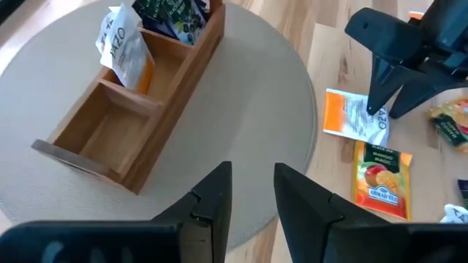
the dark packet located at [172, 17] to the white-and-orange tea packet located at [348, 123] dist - 24.1 centimetres
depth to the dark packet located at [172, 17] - 26.3 centimetres
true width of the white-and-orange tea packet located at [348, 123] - 8.0 centimetres
